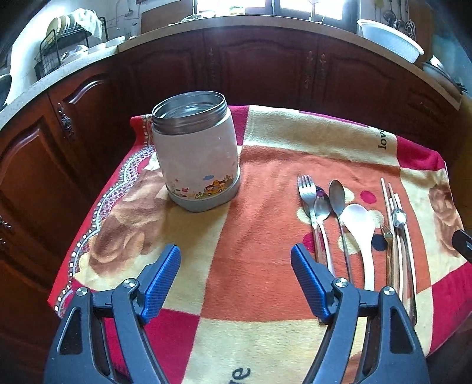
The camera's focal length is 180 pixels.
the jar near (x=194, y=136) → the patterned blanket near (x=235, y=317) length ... 7.1 in.
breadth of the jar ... 3.6 in.
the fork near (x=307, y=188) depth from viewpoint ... 9.4 in.
